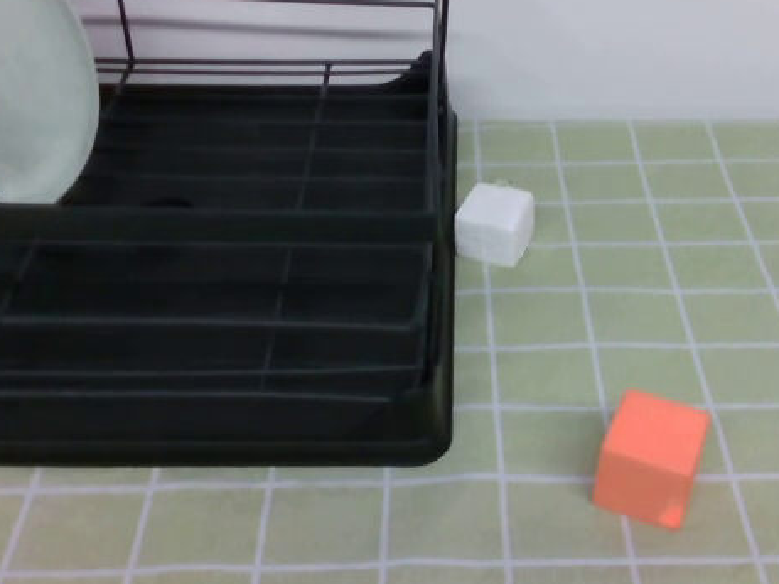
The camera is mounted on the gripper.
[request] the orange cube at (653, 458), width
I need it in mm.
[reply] About 39 mm.
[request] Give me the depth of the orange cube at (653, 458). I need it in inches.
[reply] About 16.5 in.
